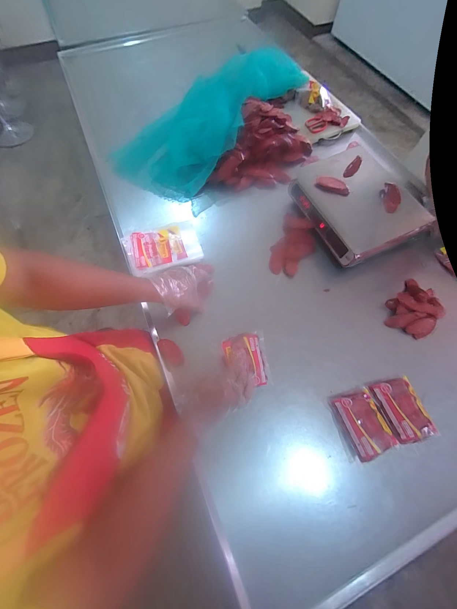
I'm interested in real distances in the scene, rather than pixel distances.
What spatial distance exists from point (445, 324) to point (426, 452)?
13.79 inches

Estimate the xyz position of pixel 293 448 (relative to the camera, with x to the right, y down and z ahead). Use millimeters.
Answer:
(153, 337, 536)

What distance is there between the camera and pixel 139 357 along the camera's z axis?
0.551 meters

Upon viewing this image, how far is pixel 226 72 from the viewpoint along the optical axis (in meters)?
0.843

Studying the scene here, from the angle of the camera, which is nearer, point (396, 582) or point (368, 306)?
point (368, 306)

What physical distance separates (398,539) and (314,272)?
63.4 cm

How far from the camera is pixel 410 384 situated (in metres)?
0.563

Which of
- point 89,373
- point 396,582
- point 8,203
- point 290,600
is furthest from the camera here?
point 8,203

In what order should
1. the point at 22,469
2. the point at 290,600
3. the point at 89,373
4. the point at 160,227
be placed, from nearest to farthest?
the point at 22,469
the point at 89,373
the point at 290,600
the point at 160,227

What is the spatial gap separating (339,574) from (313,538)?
0.063 m

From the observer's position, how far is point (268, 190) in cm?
82.3

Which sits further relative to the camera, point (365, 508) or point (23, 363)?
point (365, 508)

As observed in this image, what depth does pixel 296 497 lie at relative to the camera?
1.653 feet

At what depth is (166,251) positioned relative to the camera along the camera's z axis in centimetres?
72.0

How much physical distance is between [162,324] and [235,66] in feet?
3.198

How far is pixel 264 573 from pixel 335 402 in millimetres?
368

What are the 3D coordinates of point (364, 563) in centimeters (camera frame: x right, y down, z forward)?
(26.7, 50.8, 44.9)

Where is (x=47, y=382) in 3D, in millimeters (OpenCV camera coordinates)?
(-210, 90, 264)

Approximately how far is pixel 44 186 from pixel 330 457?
6.146ft

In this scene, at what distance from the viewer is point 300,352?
2.107 ft

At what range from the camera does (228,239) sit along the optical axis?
0.745 m

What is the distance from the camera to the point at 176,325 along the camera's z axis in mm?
732
